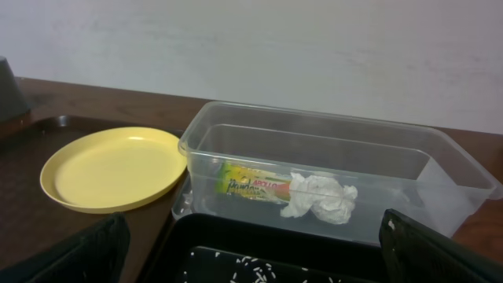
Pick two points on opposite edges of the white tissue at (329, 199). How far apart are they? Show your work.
Physical size ≈ 6.6 cm
Opposite edges: (290, 195), (354, 203)
Size in the image = √((354 − 290)² + (203 − 195)²) = 64 px
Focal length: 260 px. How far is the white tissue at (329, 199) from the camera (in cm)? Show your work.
Depth = focal length × physical size / size in the image = 260 × 6.6 / 64 = 26.8 cm
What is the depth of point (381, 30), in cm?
51.4
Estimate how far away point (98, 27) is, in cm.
57.3
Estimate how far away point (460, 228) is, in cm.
32.5
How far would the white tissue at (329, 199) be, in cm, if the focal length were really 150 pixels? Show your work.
Depth = focal length × physical size / size in the image = 150 × 6.6 / 64 = 15.5 cm
